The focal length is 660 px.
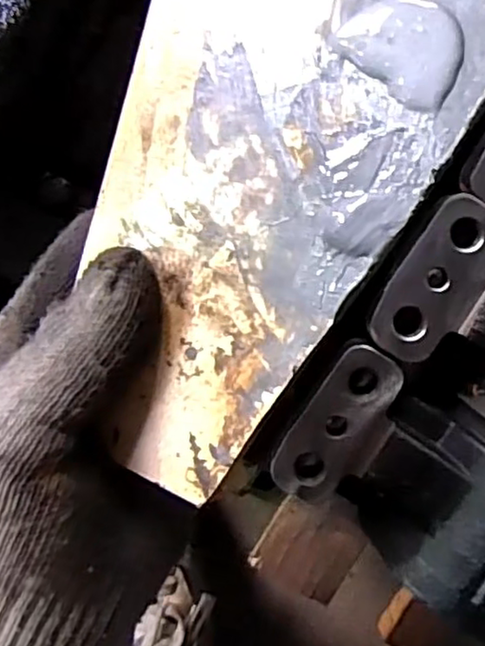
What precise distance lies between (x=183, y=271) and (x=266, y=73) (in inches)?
2.41

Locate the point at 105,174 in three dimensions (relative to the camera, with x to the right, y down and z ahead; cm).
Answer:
(-4.2, -4.6, 20.0)

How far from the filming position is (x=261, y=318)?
18.5 centimetres

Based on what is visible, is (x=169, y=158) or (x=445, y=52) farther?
(x=169, y=158)

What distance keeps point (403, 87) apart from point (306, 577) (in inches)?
13.82

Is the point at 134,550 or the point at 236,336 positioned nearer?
the point at 236,336

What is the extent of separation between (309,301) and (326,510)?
280mm

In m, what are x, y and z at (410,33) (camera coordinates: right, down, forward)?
(0.042, -0.073, 0.158)

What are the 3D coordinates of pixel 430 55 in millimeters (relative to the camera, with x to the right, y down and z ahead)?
(47, -67, 157)

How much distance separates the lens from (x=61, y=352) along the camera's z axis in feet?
0.60

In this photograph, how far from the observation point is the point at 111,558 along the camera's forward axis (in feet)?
0.67

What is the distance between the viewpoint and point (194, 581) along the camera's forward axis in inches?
19.48

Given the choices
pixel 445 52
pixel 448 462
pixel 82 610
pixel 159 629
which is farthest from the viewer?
pixel 159 629

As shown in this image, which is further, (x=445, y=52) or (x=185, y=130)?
(x=185, y=130)

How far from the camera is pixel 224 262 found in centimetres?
18.7

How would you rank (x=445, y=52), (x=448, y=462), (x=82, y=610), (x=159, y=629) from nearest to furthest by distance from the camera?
1. (x=445, y=52)
2. (x=82, y=610)
3. (x=448, y=462)
4. (x=159, y=629)

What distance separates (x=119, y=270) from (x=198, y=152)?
0.04 metres

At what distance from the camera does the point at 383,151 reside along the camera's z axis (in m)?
0.17

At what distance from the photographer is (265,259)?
0.18 m

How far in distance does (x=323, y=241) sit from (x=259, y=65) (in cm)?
5.2

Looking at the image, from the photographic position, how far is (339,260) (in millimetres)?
173

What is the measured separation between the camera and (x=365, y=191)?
0.17 meters
